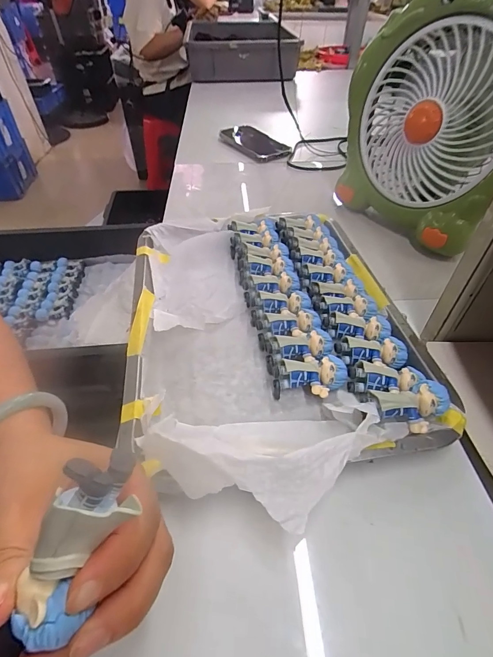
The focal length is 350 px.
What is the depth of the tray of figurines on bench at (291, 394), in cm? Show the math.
Edge pixels: (120, 412), (462, 410)
Physical span across the line of sight ≈ 32.9 cm
Span in pixels = √((462 − 120)² + (412 − 410)²) = 342 px
Depth = focal length × physical span ÷ span in pixels = 350 × 32.9 ÷ 342 = 33.7 cm
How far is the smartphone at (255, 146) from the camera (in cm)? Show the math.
Edge pixels: (225, 128), (280, 158)
Physical span across the line of sight ≈ 13.1 cm
Span in pixels = √((280 − 225)² + (158 − 128)²) = 63 px
Depth = focal length × physical span ÷ span in pixels = 350 × 13.1 ÷ 63 = 72.8 cm
